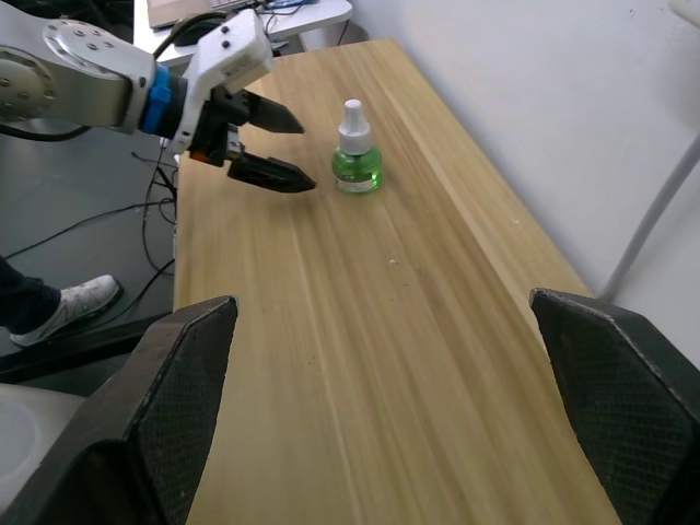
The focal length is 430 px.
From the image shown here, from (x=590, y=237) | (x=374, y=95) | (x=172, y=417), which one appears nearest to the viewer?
(x=172, y=417)

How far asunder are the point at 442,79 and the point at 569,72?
221 mm

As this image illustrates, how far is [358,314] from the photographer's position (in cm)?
29.0

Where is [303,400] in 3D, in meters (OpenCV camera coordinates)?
(-0.027, 0.081, 0.253)

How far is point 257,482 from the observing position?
0.225 metres

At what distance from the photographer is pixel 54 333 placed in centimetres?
101.9

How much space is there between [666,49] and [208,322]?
24.6 centimetres

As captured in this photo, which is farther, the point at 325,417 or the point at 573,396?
the point at 325,417

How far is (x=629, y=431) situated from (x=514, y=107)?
335mm

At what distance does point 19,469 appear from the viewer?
265mm

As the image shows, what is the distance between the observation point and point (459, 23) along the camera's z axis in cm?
41.2

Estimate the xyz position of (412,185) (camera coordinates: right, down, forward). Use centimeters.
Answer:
(5.5, -6.8, 37.5)

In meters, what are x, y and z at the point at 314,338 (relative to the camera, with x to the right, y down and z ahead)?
(-0.023, 0.049, 0.280)

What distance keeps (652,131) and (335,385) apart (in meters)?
0.223

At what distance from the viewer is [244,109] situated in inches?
12.95

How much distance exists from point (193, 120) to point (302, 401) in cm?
21.3

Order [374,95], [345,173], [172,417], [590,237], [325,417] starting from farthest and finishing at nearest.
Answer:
[374,95] > [345,173] > [590,237] > [325,417] > [172,417]

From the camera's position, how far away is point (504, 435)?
0.759 ft

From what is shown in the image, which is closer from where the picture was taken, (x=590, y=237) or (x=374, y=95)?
(x=590, y=237)

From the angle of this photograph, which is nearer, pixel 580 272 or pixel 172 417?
pixel 172 417

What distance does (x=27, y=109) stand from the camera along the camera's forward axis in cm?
26.0

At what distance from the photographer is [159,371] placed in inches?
2.61

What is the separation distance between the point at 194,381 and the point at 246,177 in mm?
290
